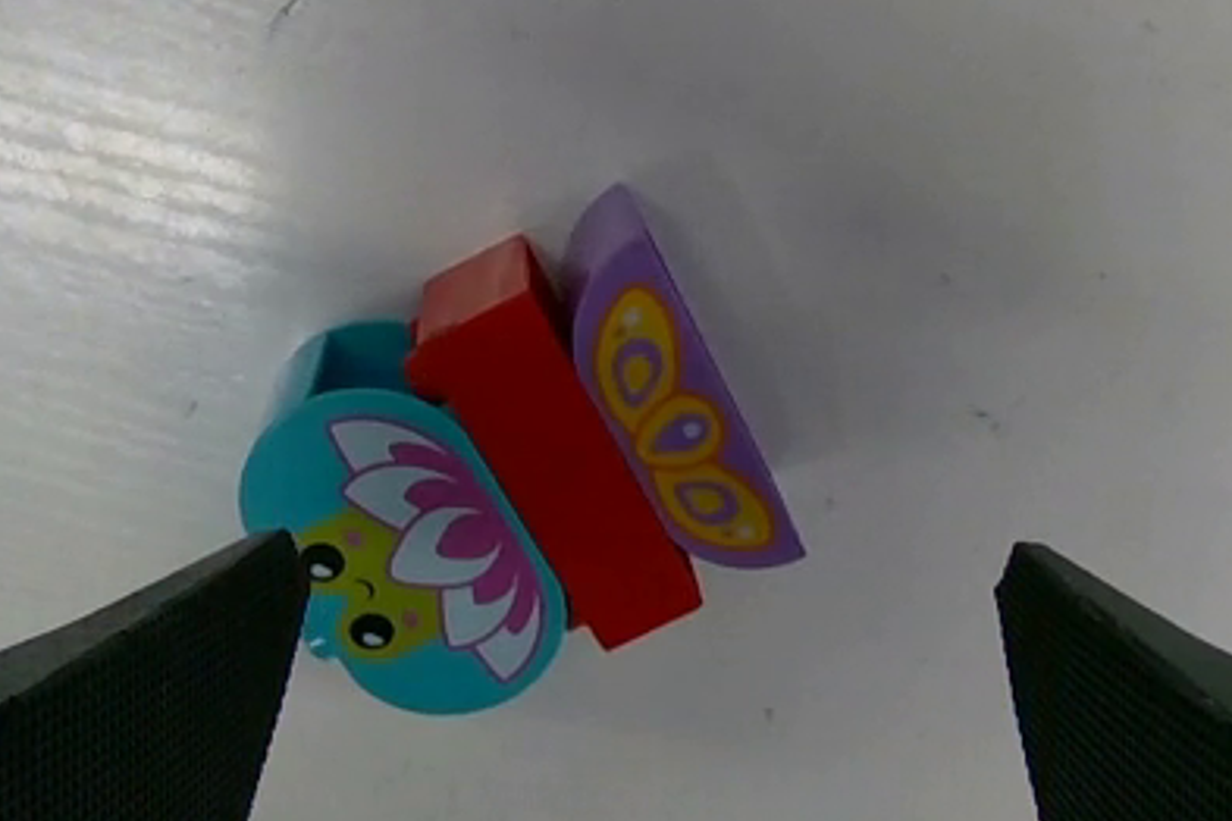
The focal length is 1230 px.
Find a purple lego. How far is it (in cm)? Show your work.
Pixel: (653, 377)
Edge pixels: (577, 222), (744, 566)
Span in pixels = sqrt((744 - 577)**2 + (566 - 222)**2) = 382 px
Physical span ~ 6.3 cm
Distance from the camera = focal length * physical span / span in pixels = 1230 * 6.3 / 382 = 20.3 cm
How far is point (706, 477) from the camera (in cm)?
19.9
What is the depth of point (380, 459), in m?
0.189
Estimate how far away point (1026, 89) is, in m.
0.213
